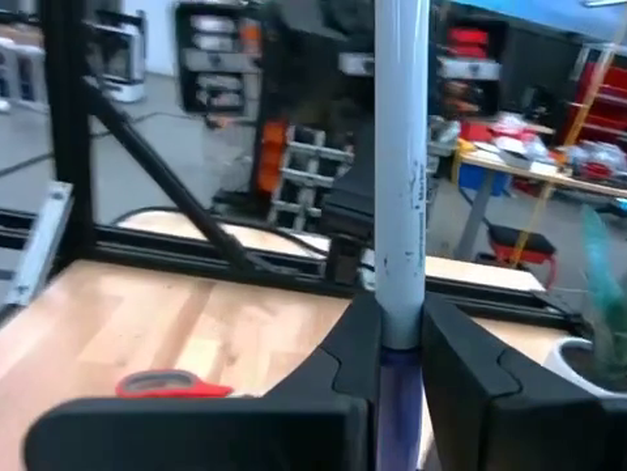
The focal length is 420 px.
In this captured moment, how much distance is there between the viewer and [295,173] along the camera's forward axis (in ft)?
7.524

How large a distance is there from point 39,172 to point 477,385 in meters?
3.311

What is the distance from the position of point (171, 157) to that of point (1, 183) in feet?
3.806

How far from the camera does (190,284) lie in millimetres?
572

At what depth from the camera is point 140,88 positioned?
190.13 inches

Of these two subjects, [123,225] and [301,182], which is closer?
[123,225]

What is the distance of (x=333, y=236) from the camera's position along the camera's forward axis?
0.574 meters

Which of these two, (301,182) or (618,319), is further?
(301,182)

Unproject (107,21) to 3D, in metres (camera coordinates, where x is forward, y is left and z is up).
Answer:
(4.768, 2.214, 2.314)

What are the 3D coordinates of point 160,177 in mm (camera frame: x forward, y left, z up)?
(538, 187, 72)

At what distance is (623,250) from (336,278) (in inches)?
145.62

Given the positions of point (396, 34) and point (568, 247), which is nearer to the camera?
point (396, 34)

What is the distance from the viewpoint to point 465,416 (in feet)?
0.214

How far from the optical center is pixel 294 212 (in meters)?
2.361

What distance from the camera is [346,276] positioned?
59.1cm

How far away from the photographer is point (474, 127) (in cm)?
234.8

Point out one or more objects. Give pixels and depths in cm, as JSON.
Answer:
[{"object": "pen", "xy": [401, 172], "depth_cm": 9.2}]

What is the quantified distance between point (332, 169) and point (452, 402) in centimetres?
214.5
